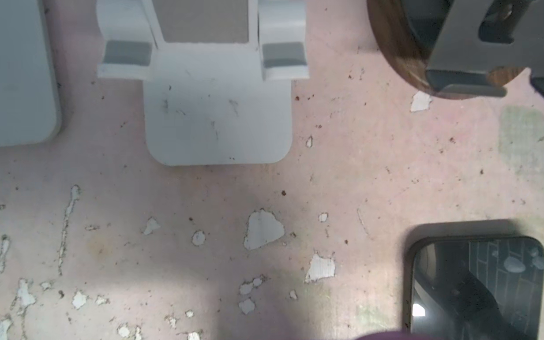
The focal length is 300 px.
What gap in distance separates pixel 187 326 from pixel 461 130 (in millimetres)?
168

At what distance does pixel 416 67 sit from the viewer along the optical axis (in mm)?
142

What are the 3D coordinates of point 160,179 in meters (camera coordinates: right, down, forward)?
(-0.053, 0.005, 0.142)

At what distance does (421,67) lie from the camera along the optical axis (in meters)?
0.141

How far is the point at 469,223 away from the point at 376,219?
0.053 meters

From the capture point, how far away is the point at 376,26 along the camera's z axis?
0.146 meters

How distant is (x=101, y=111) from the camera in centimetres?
14.0

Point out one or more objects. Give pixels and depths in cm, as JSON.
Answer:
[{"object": "white phone stand", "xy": [216, 120], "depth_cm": 13.8}]

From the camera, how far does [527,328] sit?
0.149 m

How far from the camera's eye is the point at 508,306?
14.8cm

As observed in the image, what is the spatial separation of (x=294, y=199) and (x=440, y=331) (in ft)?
0.332

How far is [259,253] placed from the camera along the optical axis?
0.146 m

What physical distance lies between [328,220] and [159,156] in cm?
8.6

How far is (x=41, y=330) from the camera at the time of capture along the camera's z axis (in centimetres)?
13.9

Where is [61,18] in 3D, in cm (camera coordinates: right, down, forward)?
(-9.2, -6.2, 13.9)
